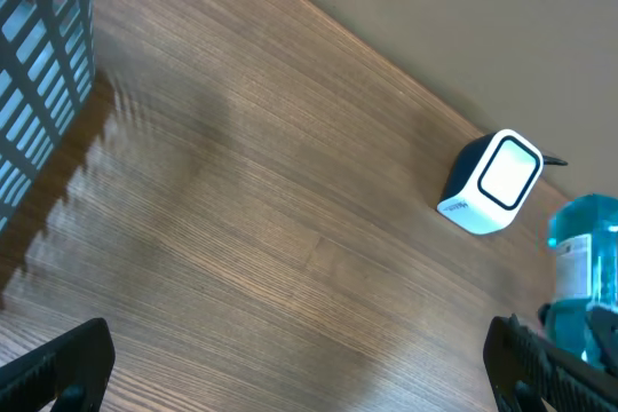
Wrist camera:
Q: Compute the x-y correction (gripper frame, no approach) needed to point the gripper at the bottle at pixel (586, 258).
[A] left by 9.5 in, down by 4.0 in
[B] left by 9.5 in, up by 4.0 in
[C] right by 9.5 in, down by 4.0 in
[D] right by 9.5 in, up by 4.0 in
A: C
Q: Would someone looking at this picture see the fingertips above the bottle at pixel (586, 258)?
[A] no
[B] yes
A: A
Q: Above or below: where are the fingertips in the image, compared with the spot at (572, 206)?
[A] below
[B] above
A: A
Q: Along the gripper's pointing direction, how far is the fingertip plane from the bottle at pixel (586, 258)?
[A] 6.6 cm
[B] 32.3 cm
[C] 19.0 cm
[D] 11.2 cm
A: C
